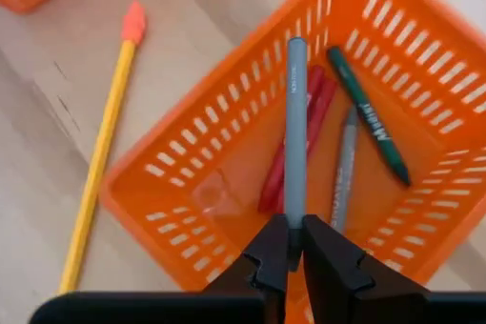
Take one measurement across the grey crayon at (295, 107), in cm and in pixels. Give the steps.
Actual size ≈ 7.3 cm
Edge pixels: (295, 37), (295, 229)
Size in pixels = 229 - 37 = 192 px
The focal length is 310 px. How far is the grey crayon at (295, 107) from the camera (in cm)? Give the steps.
Depth = focal length · actual size / size in pixels = 310 · 7.3 / 192 = 11.8 cm
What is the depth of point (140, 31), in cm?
18.5
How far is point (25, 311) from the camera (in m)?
0.168
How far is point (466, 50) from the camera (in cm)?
13.3
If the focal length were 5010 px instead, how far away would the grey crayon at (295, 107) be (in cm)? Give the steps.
Depth = focal length · actual size / size in pixels = 5010 · 7.3 / 192 = 190.5 cm
